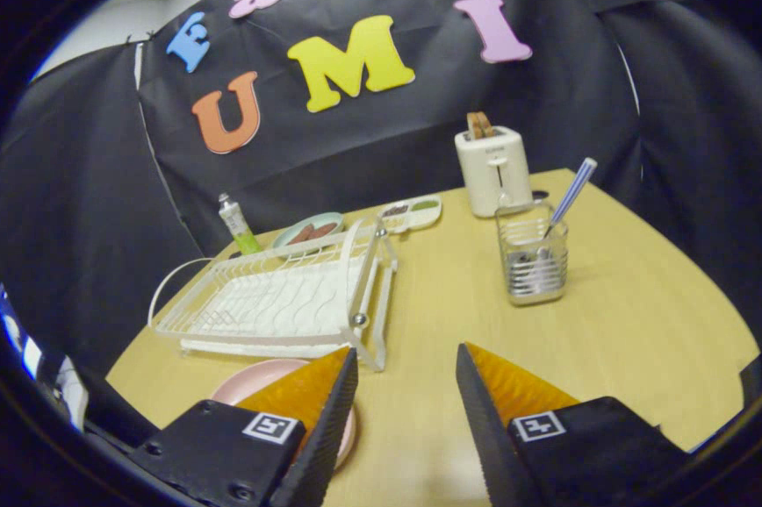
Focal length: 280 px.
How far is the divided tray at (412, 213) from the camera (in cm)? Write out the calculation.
True size ≈ 14.9 cm
Edges: (383, 221), (442, 207)
Size in the image = √((442 - 383)² + (221 - 207)²) = 61 px
Distance from the camera = focal length × true size / size in the image = 280 × 14.9 / 61 = 68.4 cm
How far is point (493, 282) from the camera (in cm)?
38.5
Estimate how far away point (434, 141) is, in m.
0.795
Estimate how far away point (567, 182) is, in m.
0.663
